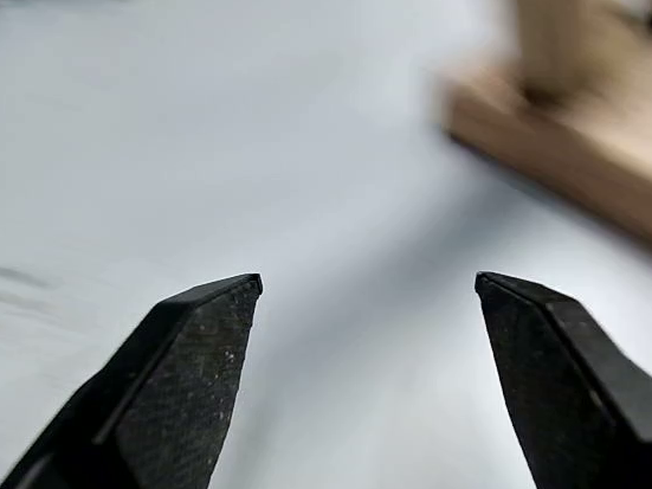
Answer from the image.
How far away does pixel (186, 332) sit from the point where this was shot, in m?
0.067 meters

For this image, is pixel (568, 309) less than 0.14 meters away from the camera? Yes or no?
yes

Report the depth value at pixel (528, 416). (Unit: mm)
68 millimeters

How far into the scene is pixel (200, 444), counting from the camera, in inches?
2.7 inches

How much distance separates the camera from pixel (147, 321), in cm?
6.8 centimeters

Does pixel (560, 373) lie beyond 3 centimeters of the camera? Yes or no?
yes

